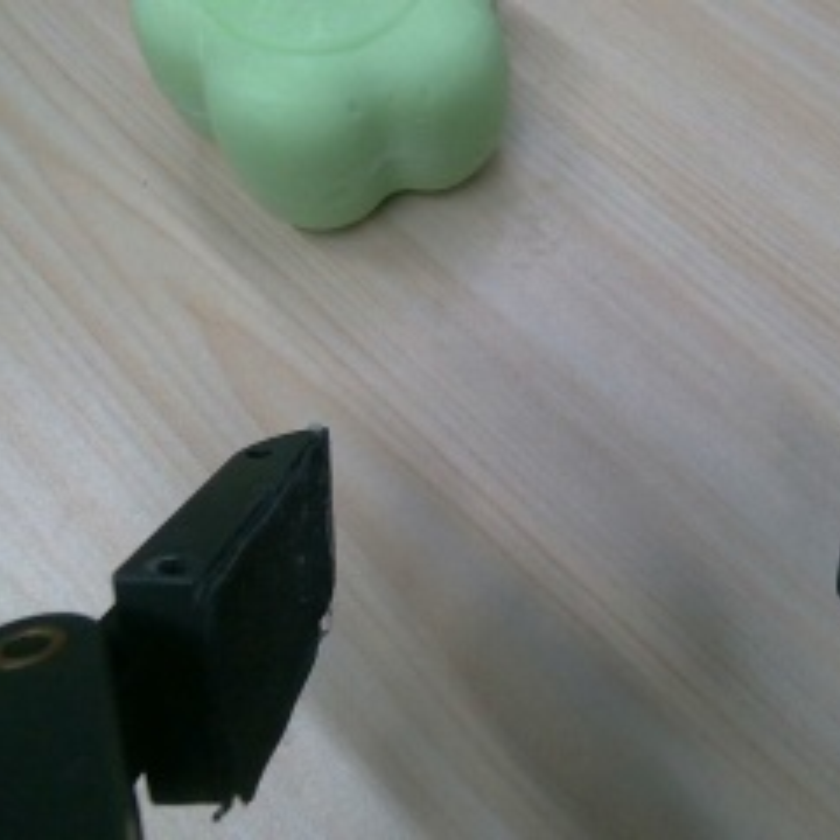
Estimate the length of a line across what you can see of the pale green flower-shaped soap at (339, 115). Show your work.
True span ≈ 5.7 cm
Edge pixels: (183, 115), (502, 115)
Span in pixels = 502 − 183 = 319 px
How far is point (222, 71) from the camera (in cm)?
12.1
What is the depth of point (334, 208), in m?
0.136
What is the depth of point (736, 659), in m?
0.128
